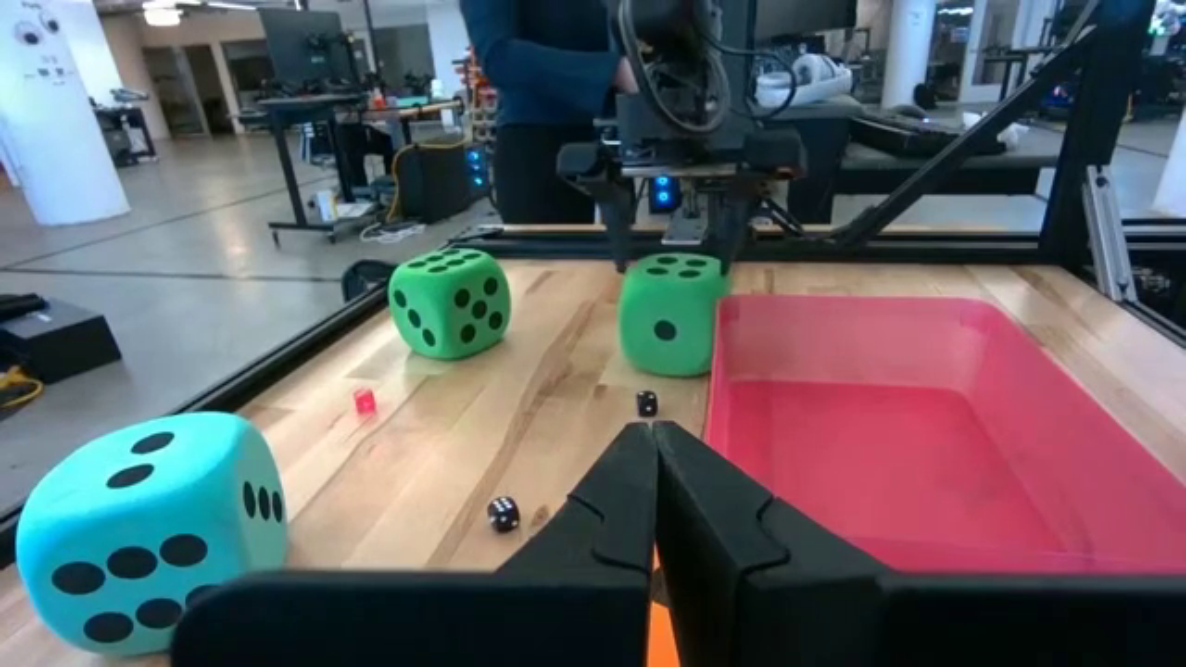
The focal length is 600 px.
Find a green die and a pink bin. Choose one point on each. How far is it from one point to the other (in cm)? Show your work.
Green die: at (447, 289), depth ~ 49.8 cm
Pink bin: at (899, 414), depth ~ 41.0 cm
Difference in the image plane ~ 34.4 cm
Depth difference = 49.8 - 41.0 = 8.8 cm
Straight-line distance = sqrt(difference in the image plane**2 + depth difference**2) = sqrt(34.4**2 + 8.8**2) = 35.5 cm
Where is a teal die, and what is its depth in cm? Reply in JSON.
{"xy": [154, 512], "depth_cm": 24.3}
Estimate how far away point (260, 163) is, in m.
5.758
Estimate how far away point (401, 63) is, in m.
5.043
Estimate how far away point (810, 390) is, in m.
0.446
